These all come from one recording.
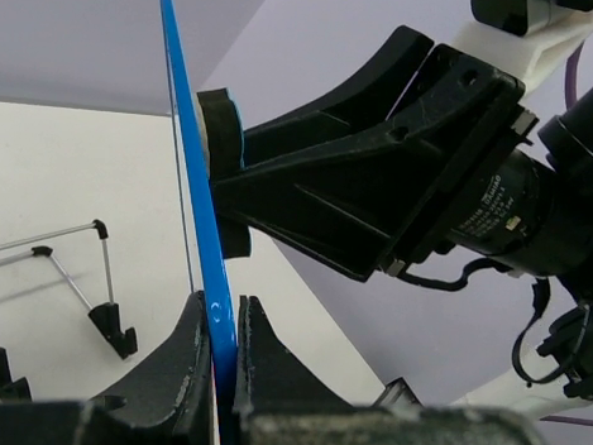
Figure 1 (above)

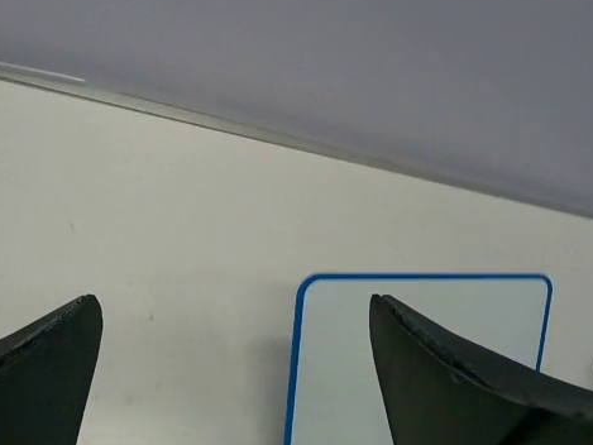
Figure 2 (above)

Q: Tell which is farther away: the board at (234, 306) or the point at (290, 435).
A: The board at (234, 306).
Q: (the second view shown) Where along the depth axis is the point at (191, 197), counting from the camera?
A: 0.604 meters.
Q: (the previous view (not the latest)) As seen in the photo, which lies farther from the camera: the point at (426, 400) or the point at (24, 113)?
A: The point at (426, 400).
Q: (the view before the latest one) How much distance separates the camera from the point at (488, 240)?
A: 0.258 meters.
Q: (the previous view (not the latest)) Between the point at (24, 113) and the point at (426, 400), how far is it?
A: 0.859 meters.
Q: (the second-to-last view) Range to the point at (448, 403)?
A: 0.925 meters.
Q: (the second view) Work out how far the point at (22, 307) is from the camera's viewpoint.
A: 0.454 meters.
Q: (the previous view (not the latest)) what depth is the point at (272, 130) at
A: 0.235 meters.
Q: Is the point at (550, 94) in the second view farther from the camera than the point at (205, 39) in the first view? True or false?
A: False.
